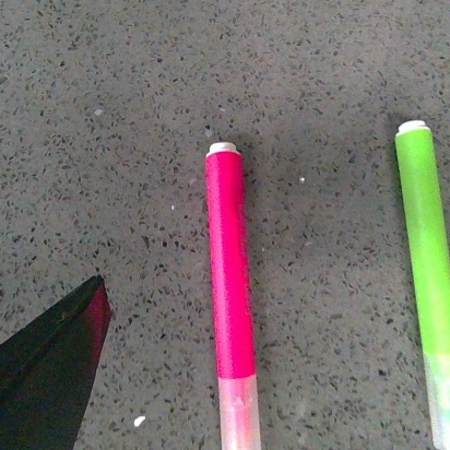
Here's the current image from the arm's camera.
> If this photo were rotated 90 degrees clockwise, would the green marker near (x=445, y=367) be above or below the pink pen near (x=228, y=263)?
below
> Is pulling the pink pen near (x=228, y=263) to the left in the photo a way to move it away from the green marker near (x=445, y=367)?
yes
> Reading the image from its top edge downward, does the green marker near (x=445, y=367) come before the pink pen near (x=228, y=263)?
no
